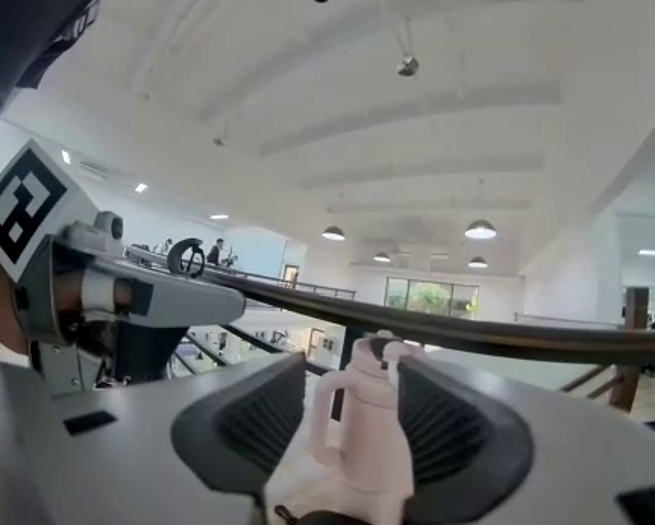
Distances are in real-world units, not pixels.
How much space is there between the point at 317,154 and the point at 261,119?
4.530ft

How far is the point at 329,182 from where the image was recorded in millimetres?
5411

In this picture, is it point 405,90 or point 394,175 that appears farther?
point 394,175

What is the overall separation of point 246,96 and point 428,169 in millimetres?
3695

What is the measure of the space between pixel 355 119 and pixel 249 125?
216.2cm

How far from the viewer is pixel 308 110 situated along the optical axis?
3.446 m

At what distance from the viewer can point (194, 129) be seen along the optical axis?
4.073m

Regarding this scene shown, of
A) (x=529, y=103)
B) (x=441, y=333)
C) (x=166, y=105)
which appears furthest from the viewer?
(x=166, y=105)

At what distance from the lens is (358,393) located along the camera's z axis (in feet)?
0.731

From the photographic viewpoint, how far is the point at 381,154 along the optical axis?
4207 mm

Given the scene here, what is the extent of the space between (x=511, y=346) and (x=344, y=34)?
3192 mm

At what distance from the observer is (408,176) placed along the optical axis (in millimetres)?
4491

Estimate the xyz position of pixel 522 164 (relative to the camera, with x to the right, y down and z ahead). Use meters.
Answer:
(3.604, -1.777, 3.113)

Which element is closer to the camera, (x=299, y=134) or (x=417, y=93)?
(x=417, y=93)

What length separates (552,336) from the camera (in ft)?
1.184

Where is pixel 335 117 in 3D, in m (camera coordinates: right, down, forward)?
(0.107, -2.542, 3.542)

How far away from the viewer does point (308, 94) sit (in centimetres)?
308.0

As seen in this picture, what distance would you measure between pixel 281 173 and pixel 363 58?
389.4cm

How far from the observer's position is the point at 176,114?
3634 millimetres

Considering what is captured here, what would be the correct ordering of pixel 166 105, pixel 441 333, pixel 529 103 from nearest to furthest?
pixel 441 333
pixel 529 103
pixel 166 105

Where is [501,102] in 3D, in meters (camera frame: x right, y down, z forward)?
(2.365, -2.189, 2.162)

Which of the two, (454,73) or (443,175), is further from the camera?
(443,175)

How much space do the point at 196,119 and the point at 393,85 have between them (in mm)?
3883
